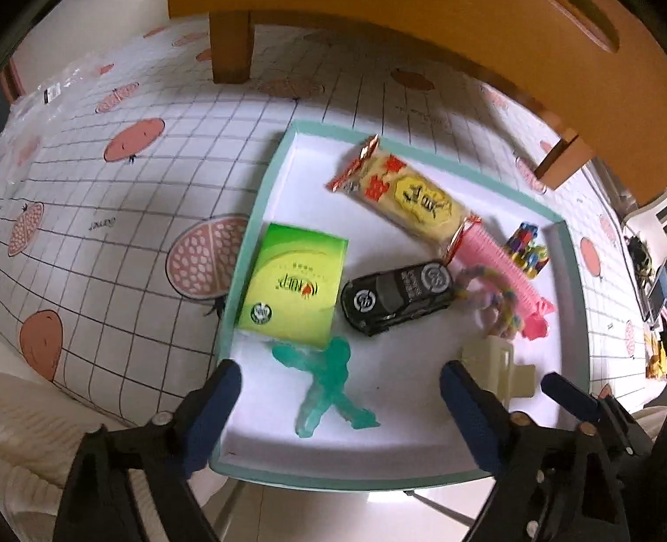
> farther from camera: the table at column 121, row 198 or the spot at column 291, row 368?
table at column 121, row 198
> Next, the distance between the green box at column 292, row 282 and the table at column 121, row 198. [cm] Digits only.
17.4
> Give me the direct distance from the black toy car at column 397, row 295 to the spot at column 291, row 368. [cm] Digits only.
7.3
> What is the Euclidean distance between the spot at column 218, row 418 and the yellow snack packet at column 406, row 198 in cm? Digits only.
16.4
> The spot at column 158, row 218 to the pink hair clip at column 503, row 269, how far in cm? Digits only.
25.9
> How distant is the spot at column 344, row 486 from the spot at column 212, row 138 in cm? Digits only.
27.5
